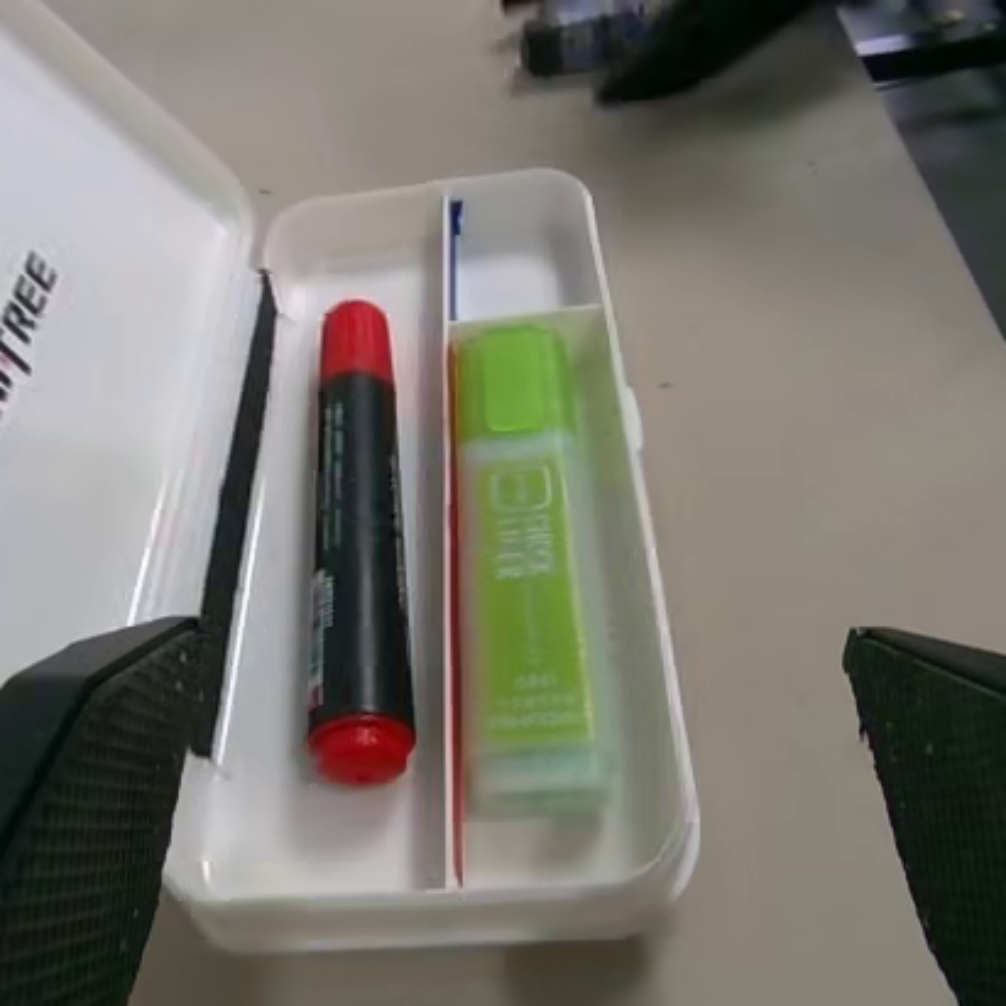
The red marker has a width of 17 millimetres.
